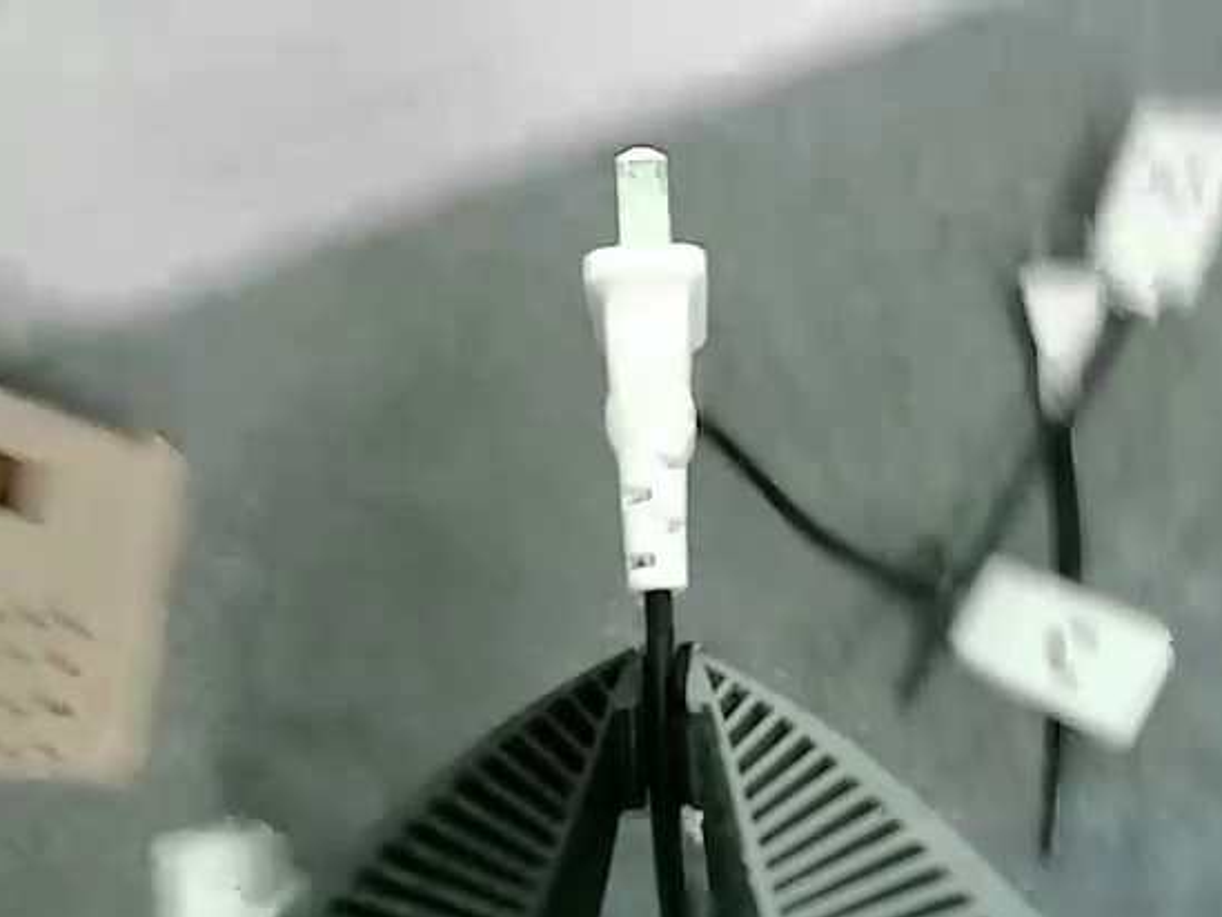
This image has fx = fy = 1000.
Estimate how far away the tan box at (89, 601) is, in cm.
39.3
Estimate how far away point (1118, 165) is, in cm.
30.3
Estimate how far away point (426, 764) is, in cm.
34.3
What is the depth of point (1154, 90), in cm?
31.5
